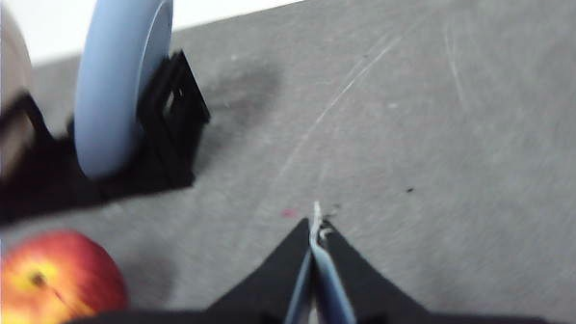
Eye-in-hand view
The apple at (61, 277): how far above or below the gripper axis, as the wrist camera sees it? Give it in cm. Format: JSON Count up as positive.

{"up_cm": -7.5}

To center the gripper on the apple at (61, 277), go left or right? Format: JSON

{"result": "left"}

